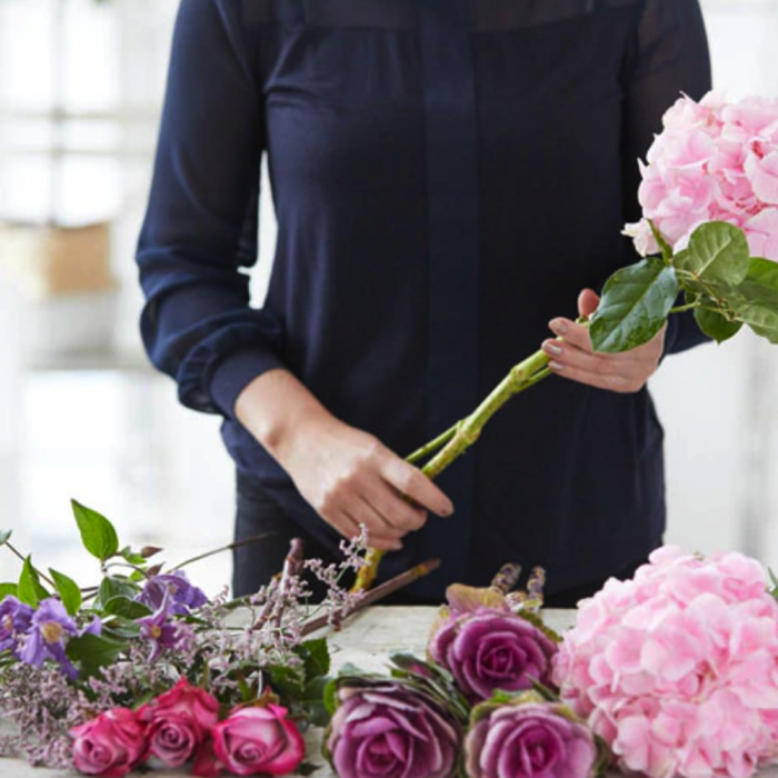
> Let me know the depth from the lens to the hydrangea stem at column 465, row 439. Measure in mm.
Looks like 1873 mm.
